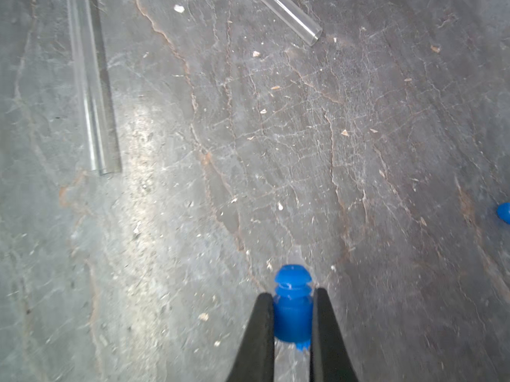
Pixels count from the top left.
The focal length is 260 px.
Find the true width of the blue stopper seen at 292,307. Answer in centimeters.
1.4 cm
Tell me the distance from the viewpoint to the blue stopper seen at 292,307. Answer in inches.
3.5 in
